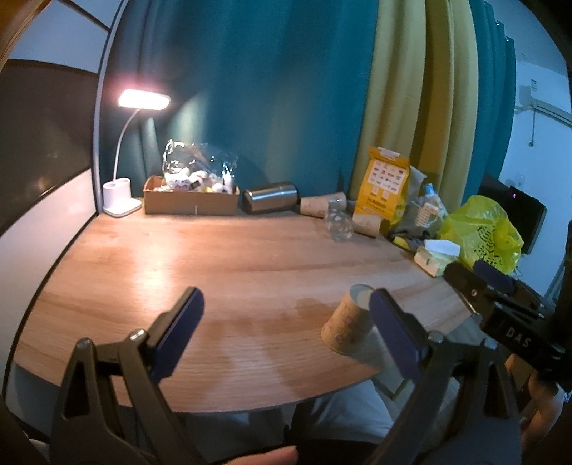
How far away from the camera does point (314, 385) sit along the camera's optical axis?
213 mm

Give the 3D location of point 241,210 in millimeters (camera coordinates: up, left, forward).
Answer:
(61, 125, 625)

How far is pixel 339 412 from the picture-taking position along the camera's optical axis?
0.309 m

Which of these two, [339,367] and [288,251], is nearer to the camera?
[339,367]

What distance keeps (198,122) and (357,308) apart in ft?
1.908

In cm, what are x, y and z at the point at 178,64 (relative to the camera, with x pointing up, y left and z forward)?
(44.0, 27.7, 40.0)

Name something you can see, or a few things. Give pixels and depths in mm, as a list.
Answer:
- cup (349, 324): 249 mm

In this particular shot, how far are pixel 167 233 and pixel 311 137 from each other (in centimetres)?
51.1

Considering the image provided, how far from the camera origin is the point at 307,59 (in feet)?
1.665

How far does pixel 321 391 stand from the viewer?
0.676 feet

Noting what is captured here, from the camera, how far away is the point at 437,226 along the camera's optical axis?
0.590 metres

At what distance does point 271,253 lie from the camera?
46.1 centimetres

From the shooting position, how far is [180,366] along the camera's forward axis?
199 mm

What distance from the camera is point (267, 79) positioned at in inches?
20.42

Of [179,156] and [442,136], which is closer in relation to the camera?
[179,156]

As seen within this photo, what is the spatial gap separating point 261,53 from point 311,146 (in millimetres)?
343

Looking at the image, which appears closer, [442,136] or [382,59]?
[382,59]

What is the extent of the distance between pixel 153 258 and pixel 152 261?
10mm
